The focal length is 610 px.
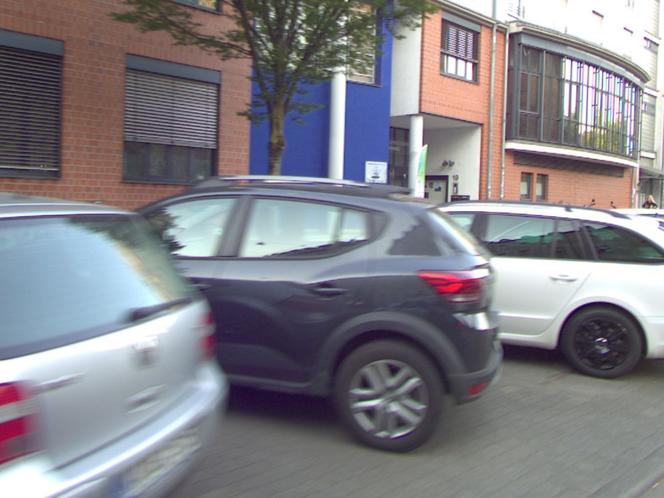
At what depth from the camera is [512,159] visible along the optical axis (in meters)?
22.9

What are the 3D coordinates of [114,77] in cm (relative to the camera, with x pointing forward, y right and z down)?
(1169, -432, -329)

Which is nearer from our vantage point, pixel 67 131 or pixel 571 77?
pixel 67 131

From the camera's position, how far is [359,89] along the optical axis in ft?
57.9

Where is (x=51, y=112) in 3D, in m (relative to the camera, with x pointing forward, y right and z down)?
(10.91, -5.26, -2.45)

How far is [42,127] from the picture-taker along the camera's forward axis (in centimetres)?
1078

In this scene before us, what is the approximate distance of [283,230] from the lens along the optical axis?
414 cm

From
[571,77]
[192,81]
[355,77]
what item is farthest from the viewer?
[571,77]

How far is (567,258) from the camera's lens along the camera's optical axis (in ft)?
19.0

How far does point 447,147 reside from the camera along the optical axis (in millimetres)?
22699

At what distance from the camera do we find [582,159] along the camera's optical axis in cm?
2723

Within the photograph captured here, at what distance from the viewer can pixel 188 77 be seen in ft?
42.5

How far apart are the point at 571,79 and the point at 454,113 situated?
6.98m

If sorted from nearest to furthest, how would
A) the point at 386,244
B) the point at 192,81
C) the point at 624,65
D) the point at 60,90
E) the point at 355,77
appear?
the point at 386,244 < the point at 60,90 < the point at 192,81 < the point at 355,77 < the point at 624,65

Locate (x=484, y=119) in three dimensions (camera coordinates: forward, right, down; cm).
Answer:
(2144, 523, -432)

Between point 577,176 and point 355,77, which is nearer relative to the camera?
point 355,77

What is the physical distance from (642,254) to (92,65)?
9.89m

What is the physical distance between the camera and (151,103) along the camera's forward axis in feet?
40.6

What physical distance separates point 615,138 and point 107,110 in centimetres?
2239

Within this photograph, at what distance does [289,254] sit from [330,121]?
13.6 metres

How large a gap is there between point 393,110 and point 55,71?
1133 cm

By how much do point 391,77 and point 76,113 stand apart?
1007 centimetres

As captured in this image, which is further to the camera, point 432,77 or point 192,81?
point 432,77
